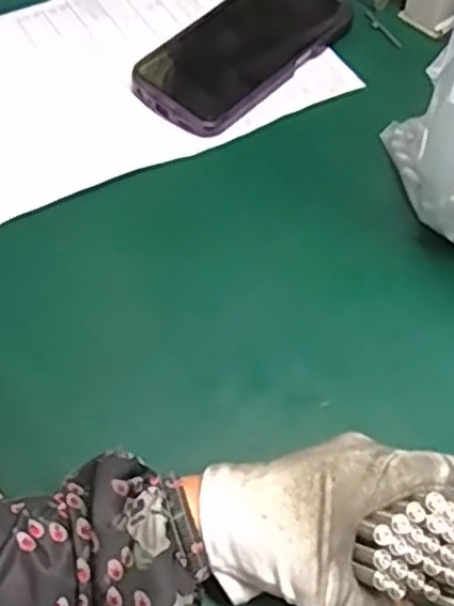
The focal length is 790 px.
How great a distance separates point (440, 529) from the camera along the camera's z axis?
0.30 meters

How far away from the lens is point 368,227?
1.610 feet

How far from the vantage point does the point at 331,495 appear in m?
0.31

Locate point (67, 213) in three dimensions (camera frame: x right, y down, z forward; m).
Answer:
(-0.100, -0.055, 0.504)

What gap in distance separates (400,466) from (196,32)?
39.1 centimetres

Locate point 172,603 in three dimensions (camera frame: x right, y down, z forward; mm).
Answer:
(-21, 118, 298)

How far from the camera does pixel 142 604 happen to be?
0.30 meters

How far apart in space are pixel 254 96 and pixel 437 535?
35.7 cm

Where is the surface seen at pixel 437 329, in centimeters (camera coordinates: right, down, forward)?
(12.0, 1.6, 44.8)

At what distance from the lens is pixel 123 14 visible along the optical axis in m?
0.63

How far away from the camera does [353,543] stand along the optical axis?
30.8 centimetres

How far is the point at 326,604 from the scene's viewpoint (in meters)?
0.31

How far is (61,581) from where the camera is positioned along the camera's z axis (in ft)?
0.99

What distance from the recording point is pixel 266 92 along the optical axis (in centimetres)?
56.6
